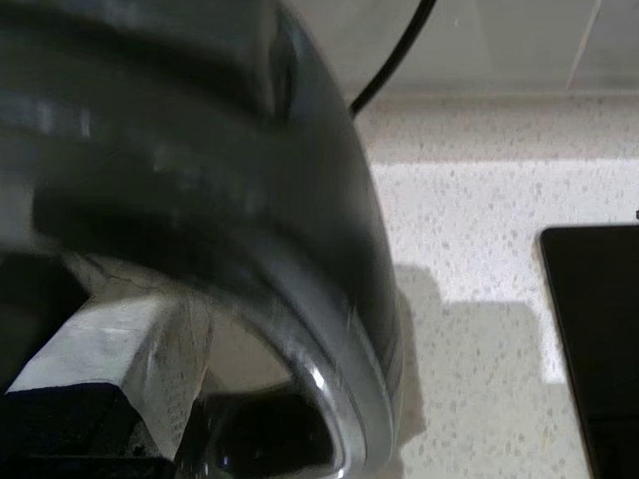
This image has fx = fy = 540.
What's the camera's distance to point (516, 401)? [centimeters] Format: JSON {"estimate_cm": 24.9}
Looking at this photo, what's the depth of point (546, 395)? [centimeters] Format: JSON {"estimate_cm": 24.9}
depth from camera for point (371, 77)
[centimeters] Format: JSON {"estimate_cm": 29.4}
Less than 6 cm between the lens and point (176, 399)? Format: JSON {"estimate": false}
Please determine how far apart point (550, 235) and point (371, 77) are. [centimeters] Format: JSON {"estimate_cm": 13.4}
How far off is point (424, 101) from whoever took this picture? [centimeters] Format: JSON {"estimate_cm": 31.0}
